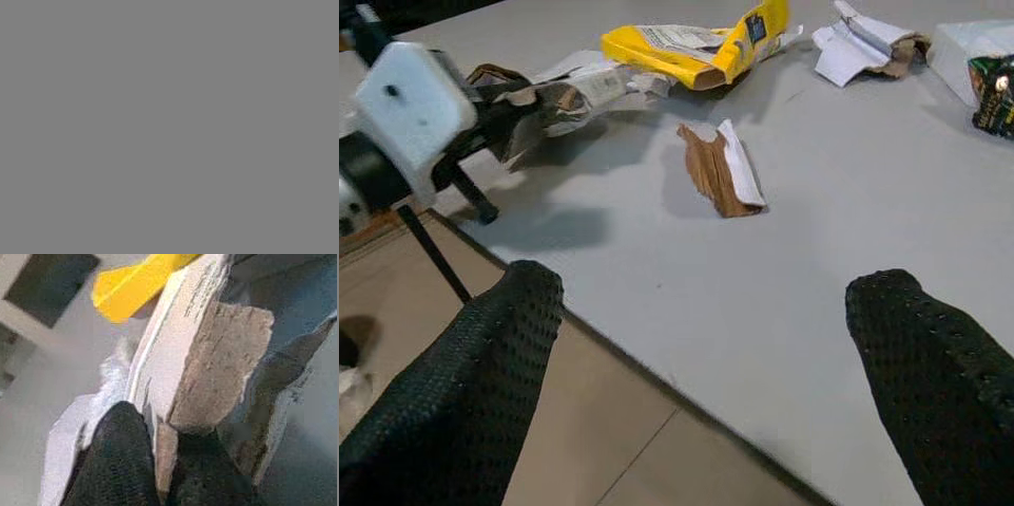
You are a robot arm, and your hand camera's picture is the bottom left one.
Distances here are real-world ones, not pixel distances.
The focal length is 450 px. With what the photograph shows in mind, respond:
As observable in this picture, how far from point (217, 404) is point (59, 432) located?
21.3 centimetres

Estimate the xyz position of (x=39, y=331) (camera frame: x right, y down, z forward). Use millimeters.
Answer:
(-337, -125, 1131)

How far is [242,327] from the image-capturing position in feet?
0.227

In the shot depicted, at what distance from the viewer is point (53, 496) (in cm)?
22.7

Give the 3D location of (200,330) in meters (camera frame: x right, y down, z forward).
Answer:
(0.005, -0.008, 0.071)

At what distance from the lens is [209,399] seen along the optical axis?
0.070 m

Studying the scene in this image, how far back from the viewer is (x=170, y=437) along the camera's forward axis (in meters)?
0.071

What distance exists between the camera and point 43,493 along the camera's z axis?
24.6 centimetres

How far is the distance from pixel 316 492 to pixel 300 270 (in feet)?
0.177

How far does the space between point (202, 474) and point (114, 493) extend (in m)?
0.013

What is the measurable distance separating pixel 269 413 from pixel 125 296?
93 mm

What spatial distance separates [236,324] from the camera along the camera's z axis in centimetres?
6.9

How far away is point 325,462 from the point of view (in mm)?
115

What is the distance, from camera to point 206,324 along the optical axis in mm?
70

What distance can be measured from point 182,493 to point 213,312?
0.028 m

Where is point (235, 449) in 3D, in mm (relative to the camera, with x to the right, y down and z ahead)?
(16, 17, 111)

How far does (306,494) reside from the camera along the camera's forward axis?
0.113m
